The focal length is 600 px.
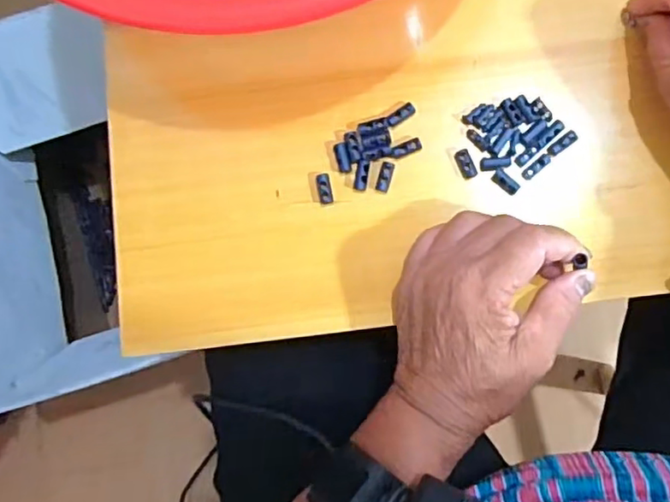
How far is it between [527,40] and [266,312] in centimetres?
23.8

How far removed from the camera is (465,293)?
0.298 m

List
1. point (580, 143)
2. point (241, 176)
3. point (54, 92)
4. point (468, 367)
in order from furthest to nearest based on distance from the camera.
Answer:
point (54, 92) → point (241, 176) → point (580, 143) → point (468, 367)

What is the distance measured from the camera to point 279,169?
0.382 metres

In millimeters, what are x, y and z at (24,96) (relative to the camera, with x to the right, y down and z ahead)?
(-340, -174, 690)

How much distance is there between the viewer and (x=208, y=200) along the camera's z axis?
1.259 feet

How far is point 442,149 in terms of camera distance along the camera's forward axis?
1.190 ft

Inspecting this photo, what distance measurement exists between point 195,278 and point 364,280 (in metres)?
0.104

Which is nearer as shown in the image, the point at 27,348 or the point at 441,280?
the point at 441,280

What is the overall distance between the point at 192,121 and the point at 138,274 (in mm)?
102

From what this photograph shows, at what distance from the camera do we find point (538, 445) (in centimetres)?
87.2

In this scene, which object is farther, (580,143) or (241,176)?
(241,176)

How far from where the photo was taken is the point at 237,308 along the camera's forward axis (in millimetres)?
382

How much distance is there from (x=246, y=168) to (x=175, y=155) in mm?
45

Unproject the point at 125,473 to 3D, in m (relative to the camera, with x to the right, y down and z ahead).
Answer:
(-0.291, 0.311, 0.914)

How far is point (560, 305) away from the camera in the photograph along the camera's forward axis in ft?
1.003

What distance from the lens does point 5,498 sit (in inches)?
37.00

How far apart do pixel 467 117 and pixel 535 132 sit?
0.140 ft

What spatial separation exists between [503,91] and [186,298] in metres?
0.235

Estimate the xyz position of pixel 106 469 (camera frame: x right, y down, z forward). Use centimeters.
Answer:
(-31.2, 29.9, 90.0)

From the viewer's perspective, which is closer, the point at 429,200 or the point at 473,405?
the point at 473,405

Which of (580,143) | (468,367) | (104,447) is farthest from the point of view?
(104,447)

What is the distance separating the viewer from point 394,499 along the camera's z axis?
0.994ft
